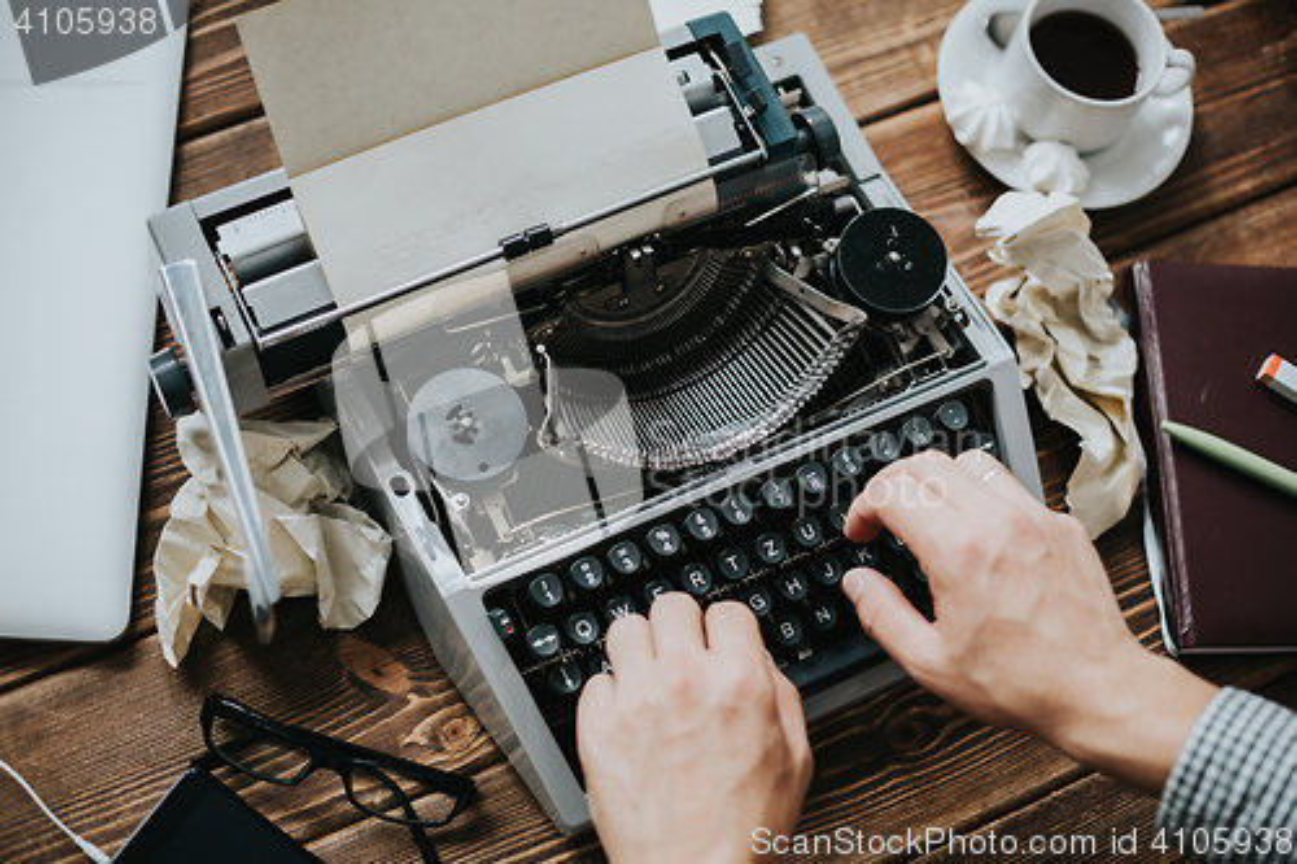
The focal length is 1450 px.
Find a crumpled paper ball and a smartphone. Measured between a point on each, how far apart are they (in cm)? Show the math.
Crumpled paper ball: pixel (1070, 343), depth ≈ 77.8 cm
Smartphone: pixel (208, 828), depth ≈ 69.4 cm
Offset in the image plane ≈ 49.8 cm
Depth offset = 77.8 − 69.4 = 8.4 cm
Total distance = √(offset in the image plane² + depth offset²) = √(49.8² + 8.4²) = 50.5 cm
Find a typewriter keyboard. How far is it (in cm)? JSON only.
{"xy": [740, 566], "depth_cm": 69.2}
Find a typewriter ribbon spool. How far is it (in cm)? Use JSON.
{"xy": [891, 263], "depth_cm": 68.5}
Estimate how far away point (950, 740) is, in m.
0.754
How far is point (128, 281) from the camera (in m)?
0.756
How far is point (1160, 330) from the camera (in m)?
0.780
